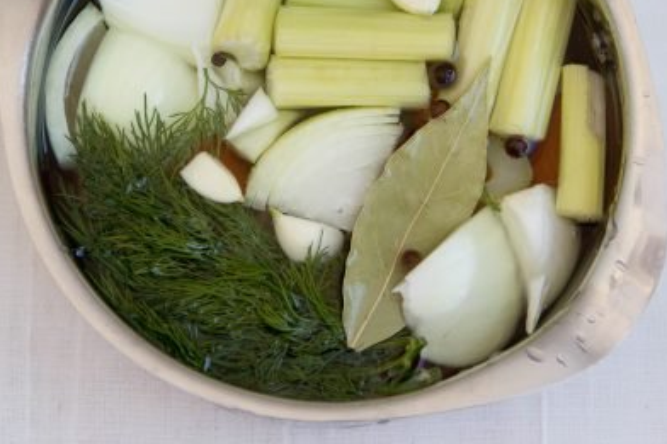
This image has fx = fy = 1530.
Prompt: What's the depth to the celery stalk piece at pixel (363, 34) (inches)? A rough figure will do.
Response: 16 in.

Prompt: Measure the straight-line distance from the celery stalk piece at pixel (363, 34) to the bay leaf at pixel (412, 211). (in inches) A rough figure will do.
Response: 2 in.

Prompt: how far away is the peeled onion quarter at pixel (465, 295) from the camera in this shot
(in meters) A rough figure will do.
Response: 0.40 m.

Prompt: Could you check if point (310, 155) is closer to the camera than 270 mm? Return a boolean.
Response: False

